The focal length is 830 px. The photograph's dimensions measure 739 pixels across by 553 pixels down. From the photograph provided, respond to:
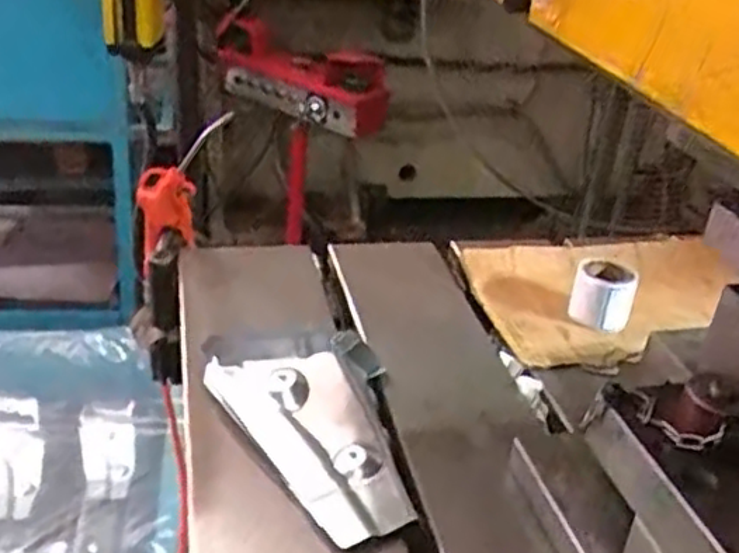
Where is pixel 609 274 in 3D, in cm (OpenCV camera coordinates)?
(25.5, -0.2, 88.8)

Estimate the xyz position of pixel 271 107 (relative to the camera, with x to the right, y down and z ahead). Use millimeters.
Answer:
(-306, -531, 2627)

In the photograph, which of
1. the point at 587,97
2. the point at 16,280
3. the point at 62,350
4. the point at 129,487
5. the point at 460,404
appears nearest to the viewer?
the point at 460,404

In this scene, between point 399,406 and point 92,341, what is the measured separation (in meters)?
1.149

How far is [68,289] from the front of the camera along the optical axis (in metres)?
2.574

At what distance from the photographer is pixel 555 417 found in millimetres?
753

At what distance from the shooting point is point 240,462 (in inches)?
25.85

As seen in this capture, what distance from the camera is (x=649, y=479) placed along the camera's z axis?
20.13 inches

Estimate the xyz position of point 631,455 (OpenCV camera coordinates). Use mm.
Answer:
(166, 113, 526)

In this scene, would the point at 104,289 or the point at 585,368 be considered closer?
the point at 585,368

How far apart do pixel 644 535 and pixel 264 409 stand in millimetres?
309

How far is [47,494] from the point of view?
151.9 centimetres

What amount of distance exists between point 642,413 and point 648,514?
66 mm

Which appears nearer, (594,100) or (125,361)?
(125,361)

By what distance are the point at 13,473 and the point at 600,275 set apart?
1.163m

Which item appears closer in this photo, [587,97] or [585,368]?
[585,368]

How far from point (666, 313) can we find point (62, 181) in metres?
2.229

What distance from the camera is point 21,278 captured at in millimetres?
2627

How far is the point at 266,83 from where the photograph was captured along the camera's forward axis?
253.6 centimetres

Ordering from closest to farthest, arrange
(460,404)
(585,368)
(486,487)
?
(486,487), (460,404), (585,368)

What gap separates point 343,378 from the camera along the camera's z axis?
2.309ft

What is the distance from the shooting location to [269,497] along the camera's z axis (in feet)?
2.040

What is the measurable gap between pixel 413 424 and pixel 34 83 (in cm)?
160.3
